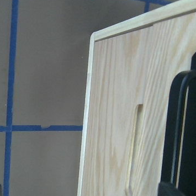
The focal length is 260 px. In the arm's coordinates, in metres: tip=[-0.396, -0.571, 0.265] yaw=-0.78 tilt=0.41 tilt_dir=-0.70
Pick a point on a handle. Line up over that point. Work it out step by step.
Handle: at (191, 146)
Spot straight below the gripper: (2, 126)
Gap right in the picture ~ 0.125 m
Gap up in the picture ~ 0.007 m (as if seen from straight overhead; perspective puts the point's pixel below the landing spot)
Picture right, in the arm's axes = (cos(yaw), sin(yaw)) = (cos(-0.78), sin(-0.78)) = (0.711, -0.703)
Picture up, in the arm's axes = (-sin(yaw), cos(yaw)) = (0.703, 0.711)
Move = gap right * picture right + gap up * picture up = 0.125 * (0.711, -0.703) + 0.007 * (0.703, 0.711) = (0.094, -0.083) m
Target = tip + move = (-0.396, -0.571) + (0.094, -0.083) = (-0.302, -0.654) m
Length of the move = sqrt(0.094**2 + (-0.083)**2) = 0.125 m
Lined up already (within 0.02 m)? 0.125 >= 0.02, so no
